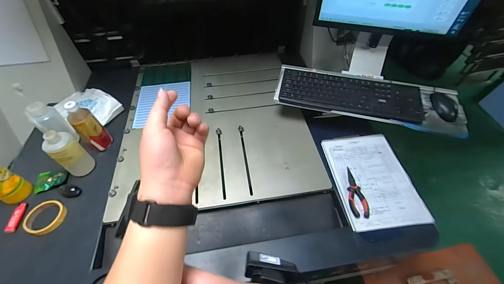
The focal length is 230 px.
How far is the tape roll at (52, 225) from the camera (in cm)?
64.1
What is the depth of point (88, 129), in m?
0.703
